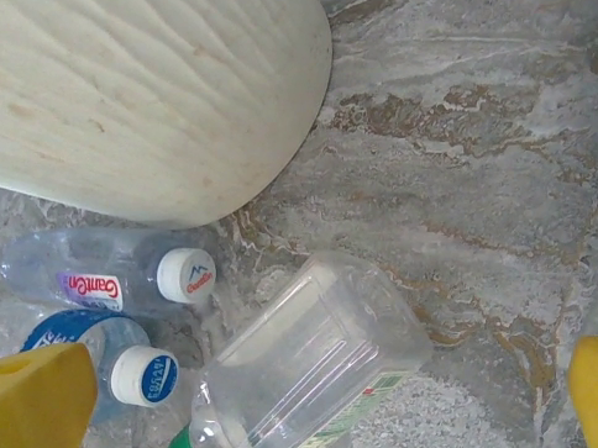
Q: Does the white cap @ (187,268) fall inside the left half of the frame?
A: Yes.
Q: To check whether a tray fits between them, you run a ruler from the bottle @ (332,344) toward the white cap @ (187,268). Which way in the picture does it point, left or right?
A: Left.
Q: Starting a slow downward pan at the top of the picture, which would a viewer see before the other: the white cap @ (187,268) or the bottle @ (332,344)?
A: The white cap.
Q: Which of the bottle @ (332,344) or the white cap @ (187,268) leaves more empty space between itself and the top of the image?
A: The bottle.
